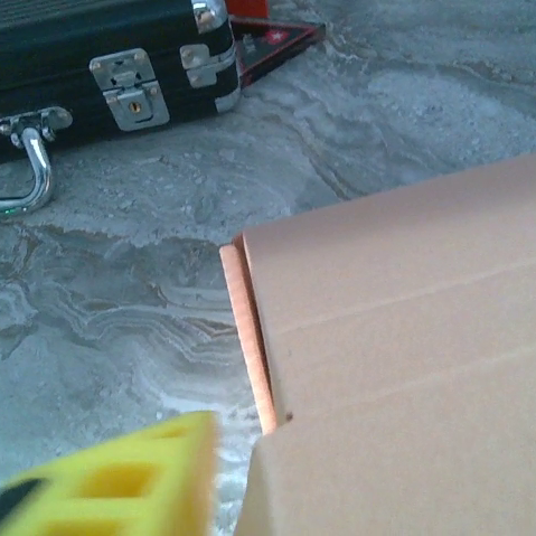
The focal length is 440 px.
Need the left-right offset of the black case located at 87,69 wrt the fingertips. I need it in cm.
Left 8.7 centimetres

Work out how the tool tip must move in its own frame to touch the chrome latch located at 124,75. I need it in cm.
Left 7.1 centimetres / up 6.6 centimetres / forward 15.2 centimetres

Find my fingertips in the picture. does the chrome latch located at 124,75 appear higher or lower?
Higher

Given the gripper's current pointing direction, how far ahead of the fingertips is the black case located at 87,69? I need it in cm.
14.9 centimetres

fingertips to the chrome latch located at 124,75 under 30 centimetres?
Yes

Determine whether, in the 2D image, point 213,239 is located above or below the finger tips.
Above

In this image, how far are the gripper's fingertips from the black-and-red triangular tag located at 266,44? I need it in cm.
24.1 centimetres

